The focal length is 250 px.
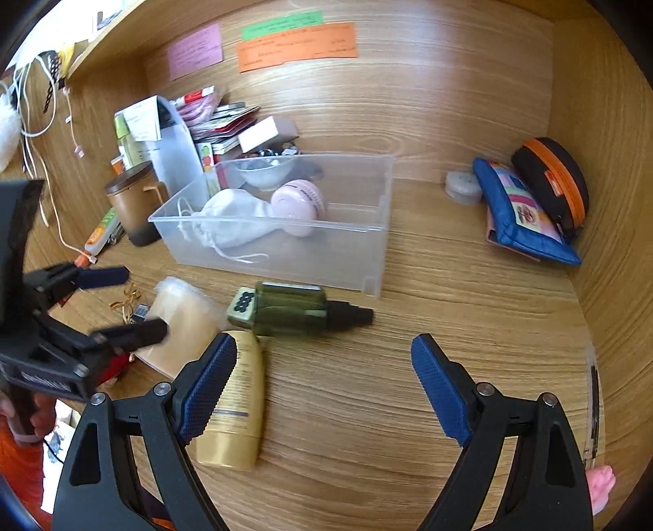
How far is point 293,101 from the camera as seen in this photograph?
35.4 cm

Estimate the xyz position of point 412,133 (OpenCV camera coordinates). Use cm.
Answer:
(14.2, -21.8, 33.9)

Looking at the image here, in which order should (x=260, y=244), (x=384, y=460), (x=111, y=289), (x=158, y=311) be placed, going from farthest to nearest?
(x=111, y=289) → (x=260, y=244) → (x=158, y=311) → (x=384, y=460)

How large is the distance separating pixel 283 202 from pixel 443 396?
23.6 centimetres

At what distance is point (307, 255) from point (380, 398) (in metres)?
0.128

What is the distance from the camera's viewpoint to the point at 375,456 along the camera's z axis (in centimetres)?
12.8

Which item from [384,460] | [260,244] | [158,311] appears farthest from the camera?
[260,244]

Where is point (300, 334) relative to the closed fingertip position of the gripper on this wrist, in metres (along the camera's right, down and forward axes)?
(-0.017, 0.010, 0.052)

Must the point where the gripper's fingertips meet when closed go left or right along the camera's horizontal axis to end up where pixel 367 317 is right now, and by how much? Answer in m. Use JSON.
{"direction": "right", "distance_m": 0.035}

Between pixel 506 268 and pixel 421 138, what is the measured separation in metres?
0.240

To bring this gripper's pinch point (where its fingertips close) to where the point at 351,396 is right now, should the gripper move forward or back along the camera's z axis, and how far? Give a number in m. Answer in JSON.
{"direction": "forward", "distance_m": 0.033}

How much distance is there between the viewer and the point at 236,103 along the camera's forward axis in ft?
1.166

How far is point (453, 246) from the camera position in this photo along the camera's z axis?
0.265 m

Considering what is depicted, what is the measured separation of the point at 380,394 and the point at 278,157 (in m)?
0.303

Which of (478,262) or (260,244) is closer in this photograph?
(260,244)

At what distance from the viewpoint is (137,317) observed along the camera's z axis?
214 mm

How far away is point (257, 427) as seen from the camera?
0.449 ft

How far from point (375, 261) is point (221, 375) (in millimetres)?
142

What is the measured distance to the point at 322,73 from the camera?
12.14 inches

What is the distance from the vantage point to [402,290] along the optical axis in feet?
0.747

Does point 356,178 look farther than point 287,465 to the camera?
Yes

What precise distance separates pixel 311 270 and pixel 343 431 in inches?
5.42

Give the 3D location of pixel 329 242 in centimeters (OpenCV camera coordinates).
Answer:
(0.5, -2.3, 19.3)

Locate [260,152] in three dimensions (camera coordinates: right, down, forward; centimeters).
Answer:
(-9.9, -19.2, 36.6)

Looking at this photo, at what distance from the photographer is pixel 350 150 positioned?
1.284ft

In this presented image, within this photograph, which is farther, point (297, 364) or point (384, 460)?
point (297, 364)

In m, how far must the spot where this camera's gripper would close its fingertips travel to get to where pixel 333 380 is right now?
0.062
